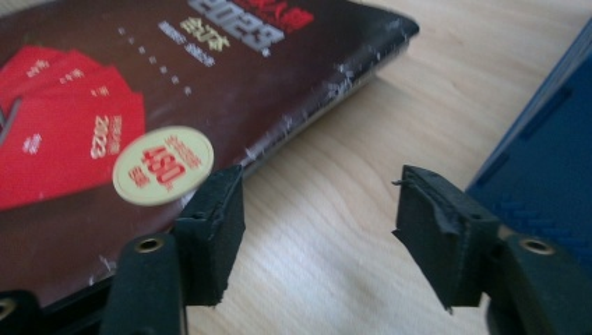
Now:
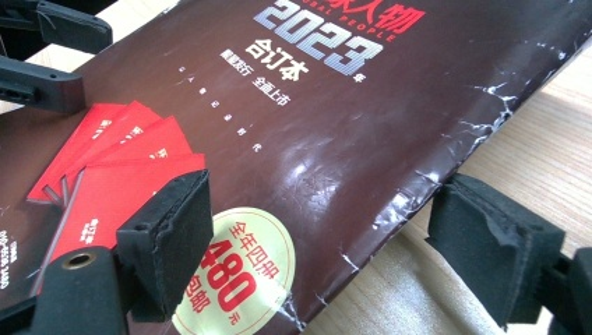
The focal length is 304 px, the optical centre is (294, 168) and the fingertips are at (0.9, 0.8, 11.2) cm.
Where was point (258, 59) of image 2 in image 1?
[191, 32]
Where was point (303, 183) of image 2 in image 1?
[221, 114]
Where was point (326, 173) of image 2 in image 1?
[237, 108]
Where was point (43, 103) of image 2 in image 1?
out of view
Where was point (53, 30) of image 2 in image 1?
out of view
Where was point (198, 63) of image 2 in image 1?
[138, 28]
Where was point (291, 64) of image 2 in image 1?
[216, 39]
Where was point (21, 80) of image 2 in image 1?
out of view
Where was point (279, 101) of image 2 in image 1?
[206, 63]
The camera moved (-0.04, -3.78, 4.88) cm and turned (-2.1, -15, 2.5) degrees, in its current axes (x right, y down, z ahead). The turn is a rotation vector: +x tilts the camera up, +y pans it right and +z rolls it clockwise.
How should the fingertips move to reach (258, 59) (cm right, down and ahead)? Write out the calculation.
Same point in image 1: (191, 32)
Lens distortion: small
With the camera's turn undone = (191, 32) rotated by (2.1, 15, -2.5) degrees = (268, 29)
Parallax in y = 29 - 59 = -30 px
Pixels from centre = 29 - 168 = -139 px
Depth = (focal length * move down - pixels from centre * move ahead) / parallax = (304 * (-3.78) - (-139) * 4.88) / (-30) = (-1149.12 - (-678.32)) / (-30) = -470.8 / (-30) = 15.7 cm
Right of the camera = (x - centre x) * depth / focal length = (258 - 294) * 15.7 / 304 = -1.9 cm
Down from the camera = (y - centre y) * depth / focal length = (59 - 168) * 15.7 / 304 = -5.6 cm
Offset = (right, down, depth) - fingertips = (-1.9, -5.6, 15.7) - (0.9, 0.8, 11.2) = (-2.8, -6.4, 4.5) cm
If I closed now, would that point be between the fingertips? no
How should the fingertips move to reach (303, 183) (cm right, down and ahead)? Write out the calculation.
Same point in image 1: (221, 114)
Lens distortion: small
With the camera's turn undone = (221, 114) rotated by (2.1, 15, -2.5) degrees = (299, 106)
Parallax in y = 106 - 183 = -77 px
Pixels from centre = 106 - 168 = -62 px
Depth = (focal length * move down - pixels from centre * move ahead) / parallax = (304 * (-3.78) - (-62) * 4.88) / (-77) = (-1149.12 - (-302.56)) / (-77) = -846.56 / (-77) = 11.0 cm
Right of the camera = (x - centre x) * depth / focal length = (303 - 294) * 11.0 / 304 = 0.3 cm
Down from the camera = (y - centre y) * depth / focal length = (183 - 168) * 11.0 / 304 = 0.5 cm
Offset = (right, down, depth) - fingertips = (0.3, 0.5, 11.0) - (0.9, 0.8, 11.2) = (-0.6, -0.3, -0.2) cm
If I closed now, would that point be between the fingertips? yes
